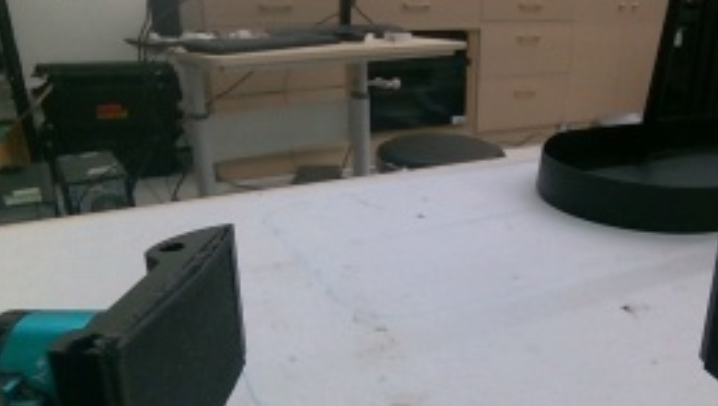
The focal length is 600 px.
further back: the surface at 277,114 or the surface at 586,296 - The surface at 277,114.
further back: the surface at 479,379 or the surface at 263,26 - The surface at 263,26.
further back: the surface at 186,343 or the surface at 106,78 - The surface at 106,78.
